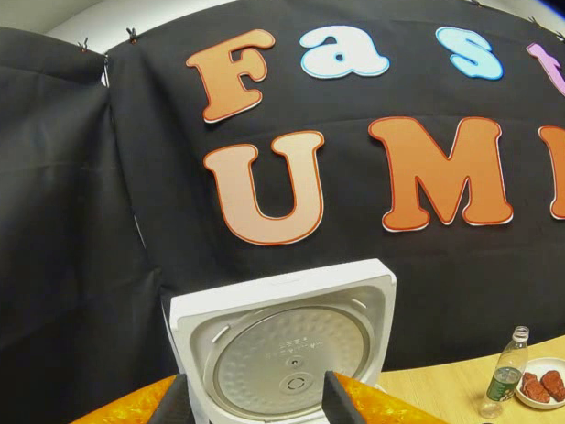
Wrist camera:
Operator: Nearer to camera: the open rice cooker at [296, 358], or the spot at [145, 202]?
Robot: the open rice cooker at [296, 358]
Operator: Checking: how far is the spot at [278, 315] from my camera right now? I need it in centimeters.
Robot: ~26.2cm
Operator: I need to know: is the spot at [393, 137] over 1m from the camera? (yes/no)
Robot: no
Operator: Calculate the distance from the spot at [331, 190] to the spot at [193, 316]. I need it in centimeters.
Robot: ~55.0cm
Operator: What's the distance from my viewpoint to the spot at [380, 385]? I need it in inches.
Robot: ~21.7in
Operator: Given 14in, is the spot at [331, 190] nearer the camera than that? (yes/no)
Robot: no
